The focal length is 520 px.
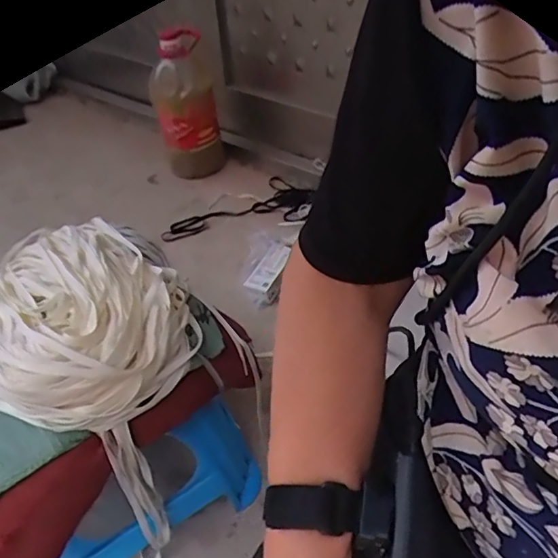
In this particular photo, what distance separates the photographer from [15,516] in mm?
457

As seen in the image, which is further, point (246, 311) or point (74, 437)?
point (246, 311)

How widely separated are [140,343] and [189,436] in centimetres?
27.1

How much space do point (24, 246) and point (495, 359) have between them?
0.575m

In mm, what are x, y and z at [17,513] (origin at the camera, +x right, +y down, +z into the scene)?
(-231, 207, 459)

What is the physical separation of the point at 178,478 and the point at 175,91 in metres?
0.851

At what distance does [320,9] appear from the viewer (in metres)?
1.084

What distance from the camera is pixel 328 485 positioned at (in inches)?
11.59

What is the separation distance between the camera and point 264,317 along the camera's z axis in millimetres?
1024

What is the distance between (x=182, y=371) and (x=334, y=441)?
10.20 inches

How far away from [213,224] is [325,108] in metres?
0.381

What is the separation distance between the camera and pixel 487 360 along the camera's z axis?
246mm

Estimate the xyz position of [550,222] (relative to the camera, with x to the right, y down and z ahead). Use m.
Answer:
(0.117, -0.024, 0.224)

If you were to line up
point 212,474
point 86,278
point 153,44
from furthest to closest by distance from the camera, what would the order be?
point 153,44, point 212,474, point 86,278

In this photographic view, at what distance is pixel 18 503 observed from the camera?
0.460m

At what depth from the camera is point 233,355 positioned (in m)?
0.611

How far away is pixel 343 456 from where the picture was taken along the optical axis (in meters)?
0.314

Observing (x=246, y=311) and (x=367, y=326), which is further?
(x=246, y=311)

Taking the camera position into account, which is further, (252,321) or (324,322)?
(252,321)

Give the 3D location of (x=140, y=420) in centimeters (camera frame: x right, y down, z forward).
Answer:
(-13.7, 13.9, 51.1)

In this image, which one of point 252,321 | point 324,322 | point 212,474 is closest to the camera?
point 324,322

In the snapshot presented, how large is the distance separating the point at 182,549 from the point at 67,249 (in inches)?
16.92

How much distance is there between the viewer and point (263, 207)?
1.269 metres
